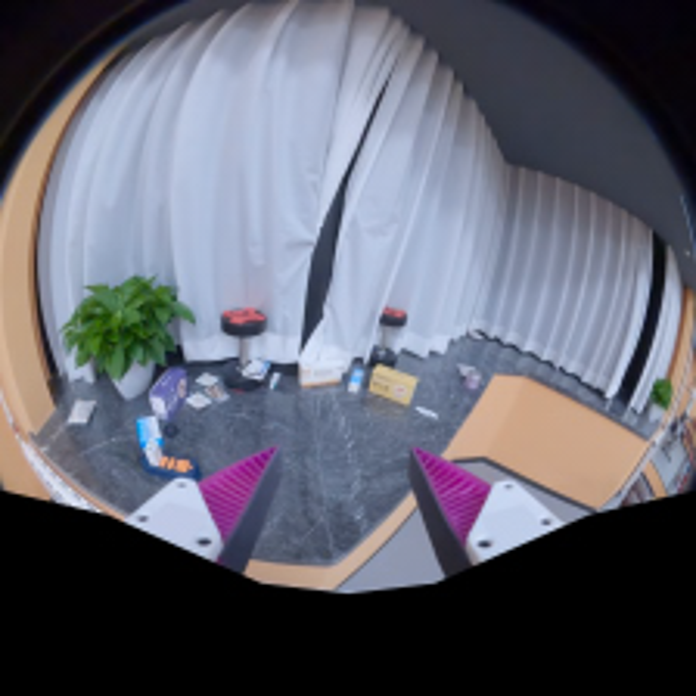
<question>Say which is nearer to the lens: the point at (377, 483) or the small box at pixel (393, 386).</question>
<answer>the point at (377, 483)</answer>
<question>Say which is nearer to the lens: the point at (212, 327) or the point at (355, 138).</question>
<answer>the point at (355, 138)</answer>
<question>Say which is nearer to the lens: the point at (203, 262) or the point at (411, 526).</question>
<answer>the point at (203, 262)</answer>
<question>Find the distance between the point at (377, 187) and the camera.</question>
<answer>83.1 cm</answer>
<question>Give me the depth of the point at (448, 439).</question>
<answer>88.0 cm</answer>
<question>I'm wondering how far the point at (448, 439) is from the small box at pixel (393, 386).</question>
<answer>29.9 cm</answer>
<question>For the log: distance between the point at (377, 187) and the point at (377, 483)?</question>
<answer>93.7 cm</answer>
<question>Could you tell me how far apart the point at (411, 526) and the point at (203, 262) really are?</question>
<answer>169.6 cm</answer>
